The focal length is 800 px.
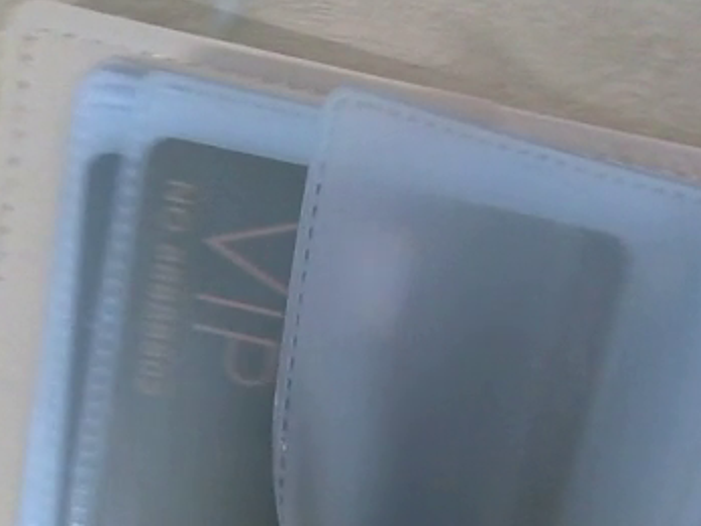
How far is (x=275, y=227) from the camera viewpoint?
0.09m

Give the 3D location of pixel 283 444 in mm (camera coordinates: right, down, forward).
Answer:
(-8, 21, 91)

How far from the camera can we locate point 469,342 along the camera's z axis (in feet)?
0.28

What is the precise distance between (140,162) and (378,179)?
1.14 inches

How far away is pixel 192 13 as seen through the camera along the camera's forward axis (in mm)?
103

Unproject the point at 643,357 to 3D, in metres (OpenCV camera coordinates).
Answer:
(0.032, 0.010, 0.084)

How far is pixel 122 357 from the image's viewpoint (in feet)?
0.32

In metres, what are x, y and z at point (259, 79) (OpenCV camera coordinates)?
(-0.011, -0.022, 0.101)

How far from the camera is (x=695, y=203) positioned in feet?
0.27

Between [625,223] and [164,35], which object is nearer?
[625,223]

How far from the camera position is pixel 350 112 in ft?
0.29

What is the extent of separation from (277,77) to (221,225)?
2.1 centimetres

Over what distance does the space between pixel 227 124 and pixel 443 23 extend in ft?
0.09

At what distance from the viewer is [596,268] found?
8.4cm

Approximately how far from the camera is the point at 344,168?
8.8 cm

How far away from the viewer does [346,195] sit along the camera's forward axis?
0.290 ft

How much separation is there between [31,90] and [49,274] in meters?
0.02

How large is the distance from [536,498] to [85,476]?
0.183 feet

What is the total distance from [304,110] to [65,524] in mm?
60
